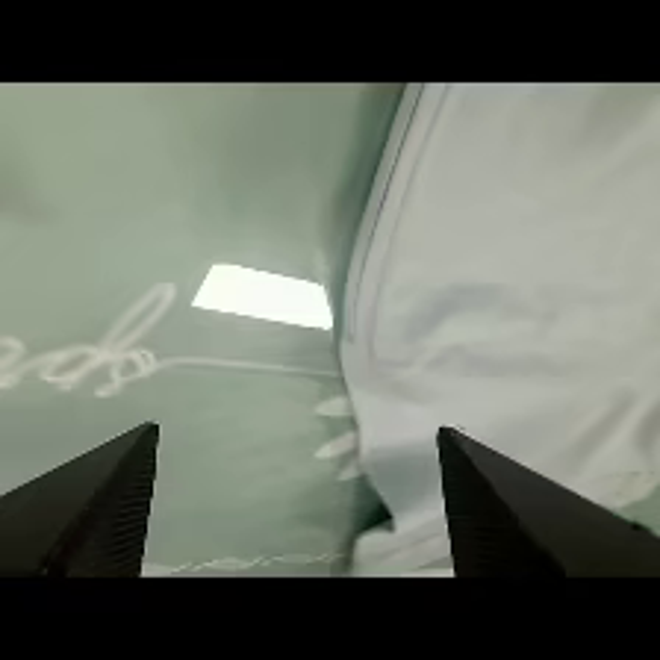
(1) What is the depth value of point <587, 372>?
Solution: 31.8 centimetres or so.
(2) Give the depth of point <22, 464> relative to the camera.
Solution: Looks like 23.1 centimetres.
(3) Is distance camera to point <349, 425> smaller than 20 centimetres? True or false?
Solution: False.
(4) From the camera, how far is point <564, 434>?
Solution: Point <564, 434> sits about 35.0 centimetres away.
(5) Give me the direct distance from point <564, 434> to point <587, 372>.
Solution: Somewhere around 4.6 centimetres.
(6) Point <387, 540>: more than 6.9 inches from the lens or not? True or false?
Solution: True.
